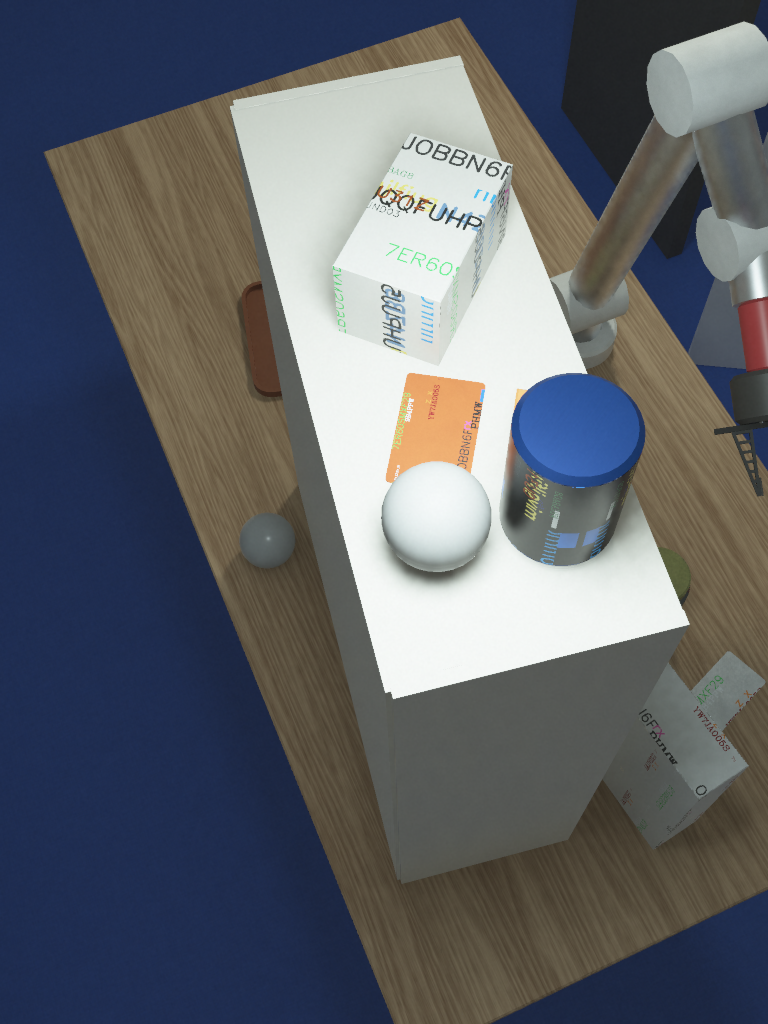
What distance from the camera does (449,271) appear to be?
0.74 m

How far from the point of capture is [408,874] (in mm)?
1196

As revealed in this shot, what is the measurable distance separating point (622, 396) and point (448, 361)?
17.5 cm

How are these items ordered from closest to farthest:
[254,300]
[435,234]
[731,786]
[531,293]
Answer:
[435,234] < [531,293] < [731,786] < [254,300]

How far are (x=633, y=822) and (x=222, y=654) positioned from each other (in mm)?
1233

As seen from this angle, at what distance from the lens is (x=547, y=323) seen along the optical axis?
0.81m

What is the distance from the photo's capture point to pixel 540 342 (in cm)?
80.1

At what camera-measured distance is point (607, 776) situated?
1259 millimetres

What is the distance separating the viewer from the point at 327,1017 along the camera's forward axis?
2.02 m

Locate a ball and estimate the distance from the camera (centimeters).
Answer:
[267, 540], 135.5 centimeters

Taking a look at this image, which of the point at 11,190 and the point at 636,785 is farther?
the point at 11,190

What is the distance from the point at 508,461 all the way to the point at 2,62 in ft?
9.64

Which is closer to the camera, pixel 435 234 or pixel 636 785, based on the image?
pixel 435 234

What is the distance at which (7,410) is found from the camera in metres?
2.62

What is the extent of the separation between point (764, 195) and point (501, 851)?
706mm

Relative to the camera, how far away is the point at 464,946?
3.953ft

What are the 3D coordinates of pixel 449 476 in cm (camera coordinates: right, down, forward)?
(3.8, -2.1, 68.1)

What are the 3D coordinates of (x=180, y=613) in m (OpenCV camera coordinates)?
(-0.416, 0.207, 2.381)
